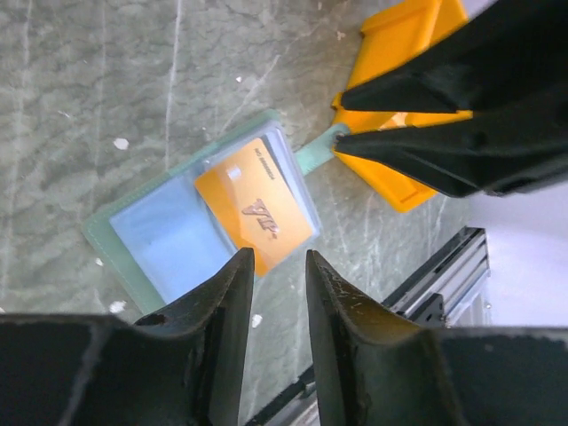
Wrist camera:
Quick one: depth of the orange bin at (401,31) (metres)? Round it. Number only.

0.30

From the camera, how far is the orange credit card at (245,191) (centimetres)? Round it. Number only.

23

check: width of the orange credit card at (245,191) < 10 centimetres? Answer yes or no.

Yes.

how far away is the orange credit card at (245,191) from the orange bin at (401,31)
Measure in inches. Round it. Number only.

8

